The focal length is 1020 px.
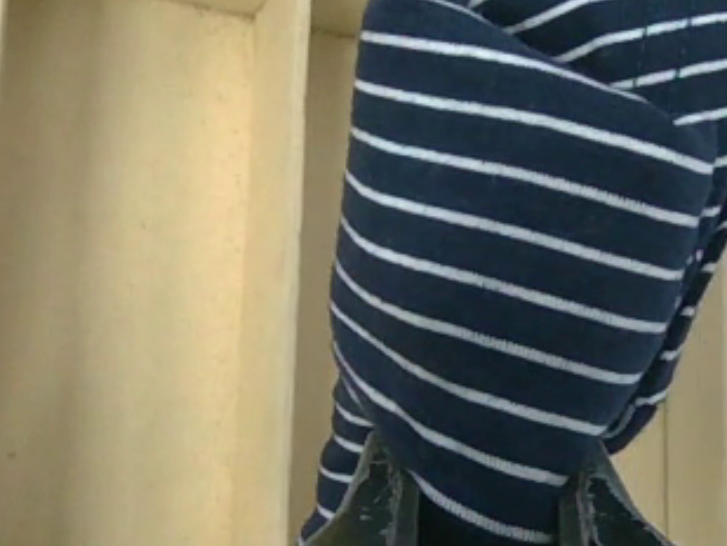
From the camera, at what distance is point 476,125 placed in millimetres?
117

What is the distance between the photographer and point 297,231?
0.722ft

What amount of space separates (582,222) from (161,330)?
5.49 inches

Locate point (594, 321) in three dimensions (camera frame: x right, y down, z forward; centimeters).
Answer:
(2.6, 0.5, 11.2)

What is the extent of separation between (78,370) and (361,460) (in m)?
0.115

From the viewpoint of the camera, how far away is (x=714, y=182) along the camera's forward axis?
11.5 centimetres

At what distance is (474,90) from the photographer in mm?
117

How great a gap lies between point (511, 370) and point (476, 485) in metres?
0.014

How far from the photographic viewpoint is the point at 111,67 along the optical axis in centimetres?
23.8

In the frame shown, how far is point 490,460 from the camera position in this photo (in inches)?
4.49

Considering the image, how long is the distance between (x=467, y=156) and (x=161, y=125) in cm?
13.6

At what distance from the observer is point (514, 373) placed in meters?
0.114

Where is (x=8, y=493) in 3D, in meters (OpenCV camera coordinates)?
(-0.072, 0.045, 0.218)

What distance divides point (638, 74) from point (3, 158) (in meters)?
0.154

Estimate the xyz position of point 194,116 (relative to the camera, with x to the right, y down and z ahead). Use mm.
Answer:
(-37, -35, 242)

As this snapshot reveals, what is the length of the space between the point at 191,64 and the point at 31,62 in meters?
0.034

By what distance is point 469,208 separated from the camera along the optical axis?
0.116m

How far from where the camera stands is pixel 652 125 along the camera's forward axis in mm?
111
